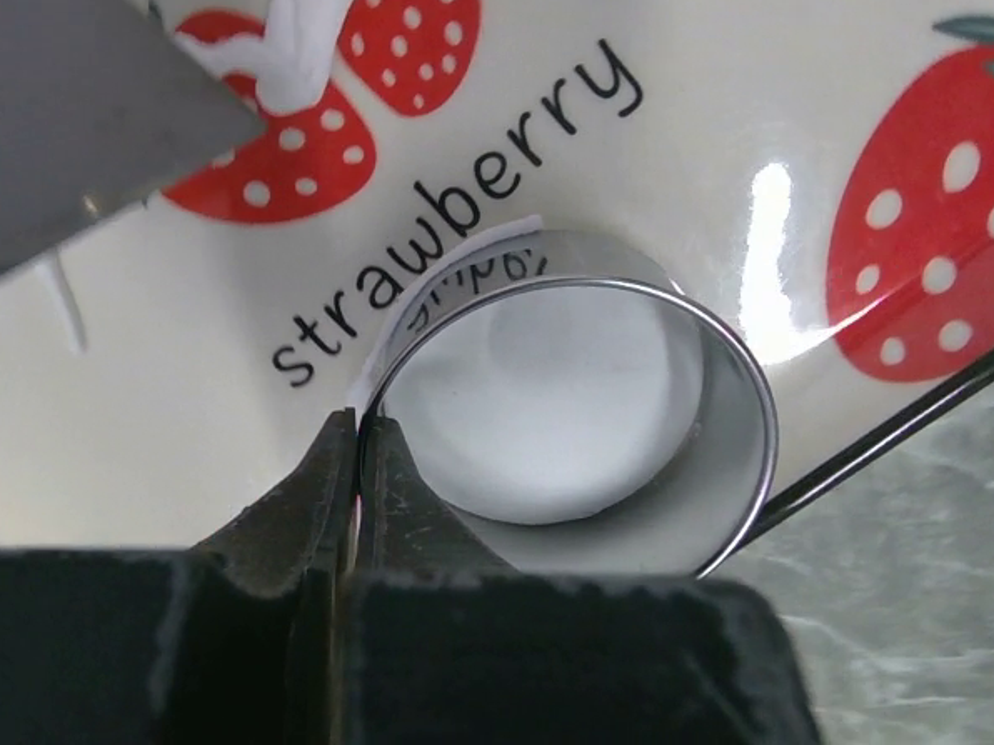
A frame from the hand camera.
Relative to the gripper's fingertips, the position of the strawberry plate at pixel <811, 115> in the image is higher.
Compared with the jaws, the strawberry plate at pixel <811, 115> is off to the right.
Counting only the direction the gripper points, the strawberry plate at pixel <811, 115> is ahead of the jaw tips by 5.6 centimetres.
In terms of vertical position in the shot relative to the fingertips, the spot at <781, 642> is further down.
